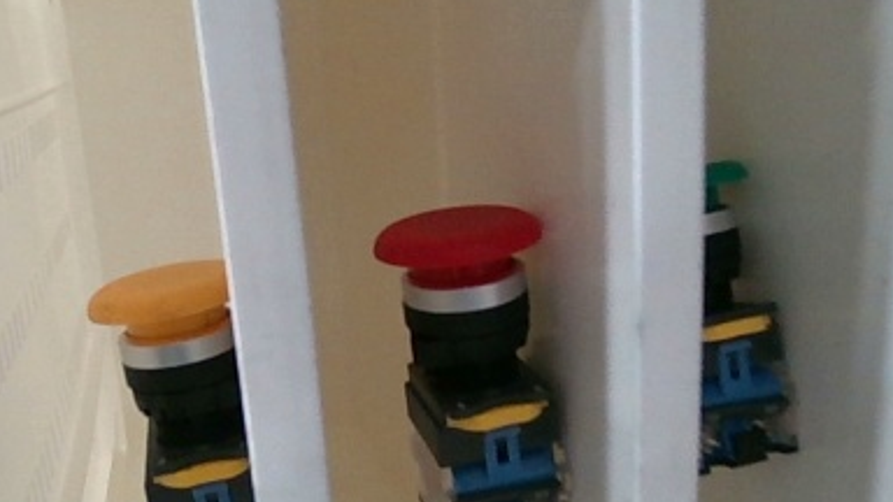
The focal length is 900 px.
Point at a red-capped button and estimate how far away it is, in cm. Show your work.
Location: (459, 247)
Edges: (375, 246), (531, 246)
Apparent span = 531 - 375 = 156 px
Physical span ≈ 3.5 cm
Depth = focal length × physical span / apparent span = 900 × 3.5 / 156 = 20.2 cm
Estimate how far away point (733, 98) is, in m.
0.238
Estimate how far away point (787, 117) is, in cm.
21.8
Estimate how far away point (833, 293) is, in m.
0.210
